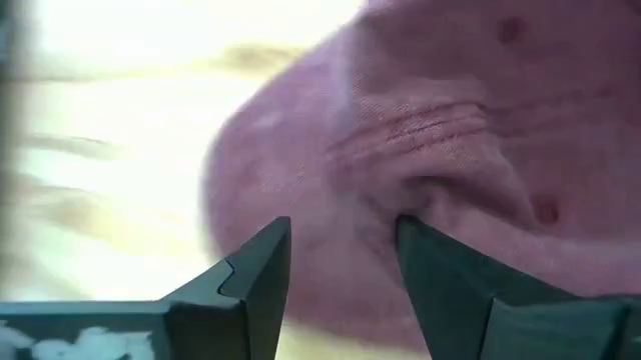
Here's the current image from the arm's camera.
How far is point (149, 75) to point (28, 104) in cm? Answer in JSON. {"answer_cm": 20.5}
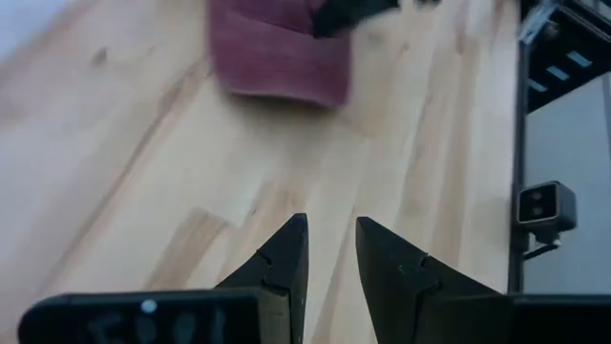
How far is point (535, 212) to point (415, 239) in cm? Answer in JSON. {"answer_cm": 13.9}
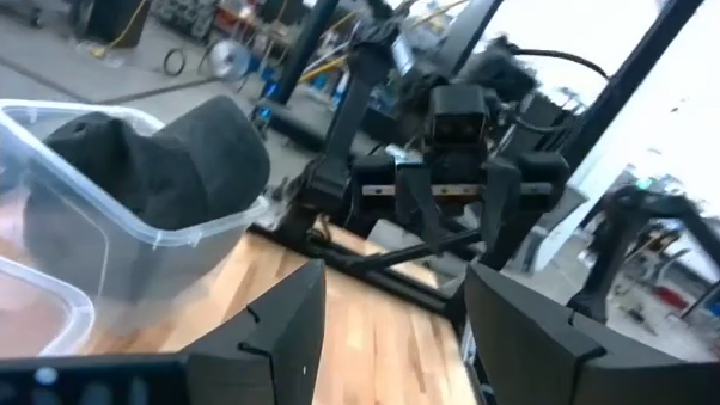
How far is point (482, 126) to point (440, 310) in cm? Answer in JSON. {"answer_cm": 68.1}
